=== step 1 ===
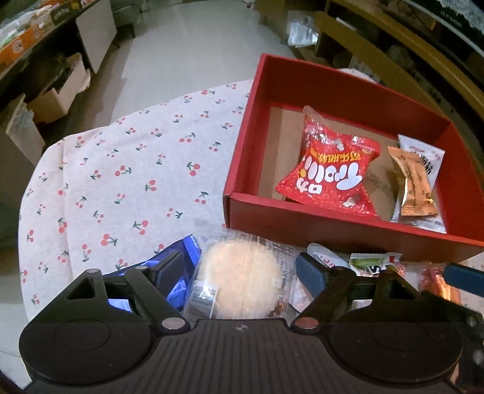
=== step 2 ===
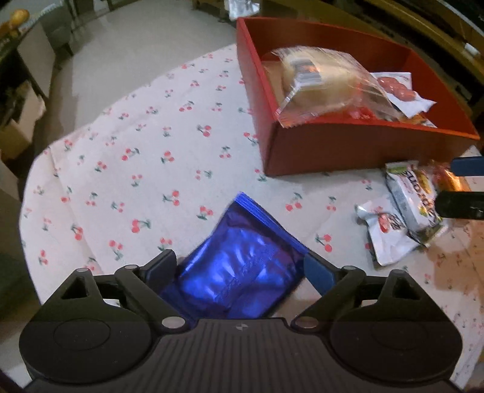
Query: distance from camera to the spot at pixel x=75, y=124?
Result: 60.0 centimeters
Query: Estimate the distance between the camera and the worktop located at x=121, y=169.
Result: 19.0 centimeters
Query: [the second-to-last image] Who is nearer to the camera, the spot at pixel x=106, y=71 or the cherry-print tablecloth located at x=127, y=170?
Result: the cherry-print tablecloth located at x=127, y=170
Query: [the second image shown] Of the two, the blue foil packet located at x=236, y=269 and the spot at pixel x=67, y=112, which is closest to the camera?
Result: the blue foil packet located at x=236, y=269
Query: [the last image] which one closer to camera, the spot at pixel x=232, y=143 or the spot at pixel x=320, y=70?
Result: the spot at pixel x=320, y=70
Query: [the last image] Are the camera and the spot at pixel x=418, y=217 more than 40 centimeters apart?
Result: no
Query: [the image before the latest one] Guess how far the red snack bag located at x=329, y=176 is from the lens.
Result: 17.0 centimeters
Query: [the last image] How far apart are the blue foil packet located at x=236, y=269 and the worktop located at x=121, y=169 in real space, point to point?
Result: 14.1 centimeters
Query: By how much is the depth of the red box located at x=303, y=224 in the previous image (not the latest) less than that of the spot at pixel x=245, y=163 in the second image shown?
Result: 5.4 centimeters
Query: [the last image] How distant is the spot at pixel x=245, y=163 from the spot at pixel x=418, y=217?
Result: 16.8 centimeters
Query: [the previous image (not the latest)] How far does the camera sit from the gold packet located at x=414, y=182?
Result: 17.9 centimeters
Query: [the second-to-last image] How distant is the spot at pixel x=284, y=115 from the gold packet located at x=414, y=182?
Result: 16.8 centimeters
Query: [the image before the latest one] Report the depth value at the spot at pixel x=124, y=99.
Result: 70.8 centimeters
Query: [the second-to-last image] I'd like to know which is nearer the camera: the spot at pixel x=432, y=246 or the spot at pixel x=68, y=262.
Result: the spot at pixel x=432, y=246
